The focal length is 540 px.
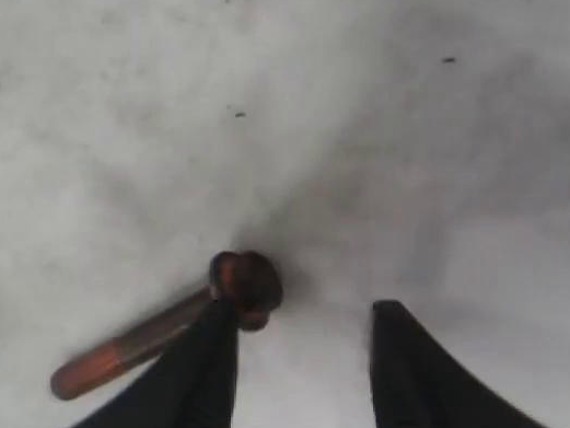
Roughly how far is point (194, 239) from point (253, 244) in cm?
1.6

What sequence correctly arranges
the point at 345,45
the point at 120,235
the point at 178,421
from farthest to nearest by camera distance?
the point at 120,235 → the point at 345,45 → the point at 178,421

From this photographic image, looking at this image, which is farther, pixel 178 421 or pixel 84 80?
pixel 84 80

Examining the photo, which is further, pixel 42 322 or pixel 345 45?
pixel 42 322

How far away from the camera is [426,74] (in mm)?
120

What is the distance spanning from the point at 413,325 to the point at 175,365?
4.5 cm

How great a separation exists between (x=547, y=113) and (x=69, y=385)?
0.144 m

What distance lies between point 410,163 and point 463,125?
15 mm

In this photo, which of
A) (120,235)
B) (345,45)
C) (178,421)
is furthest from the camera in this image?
(120,235)

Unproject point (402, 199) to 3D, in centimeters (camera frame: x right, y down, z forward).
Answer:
(2.8, -0.3, 12.8)

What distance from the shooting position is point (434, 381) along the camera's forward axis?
0.084m

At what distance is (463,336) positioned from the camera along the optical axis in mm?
132

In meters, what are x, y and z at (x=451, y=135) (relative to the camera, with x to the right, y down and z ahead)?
(0.038, -0.018, 0.122)

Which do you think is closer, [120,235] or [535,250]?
[535,250]

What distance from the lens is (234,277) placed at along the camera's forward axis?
126 millimetres

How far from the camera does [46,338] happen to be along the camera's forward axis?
0.530 ft

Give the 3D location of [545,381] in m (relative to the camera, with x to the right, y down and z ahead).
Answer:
(0.063, 0.040, 0.130)

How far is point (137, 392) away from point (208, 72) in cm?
7.9

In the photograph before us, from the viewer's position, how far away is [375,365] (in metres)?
0.112

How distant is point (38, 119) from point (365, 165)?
3.43 inches

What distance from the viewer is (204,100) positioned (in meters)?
0.133

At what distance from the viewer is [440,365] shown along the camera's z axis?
0.292 feet

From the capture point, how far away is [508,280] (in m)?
0.127
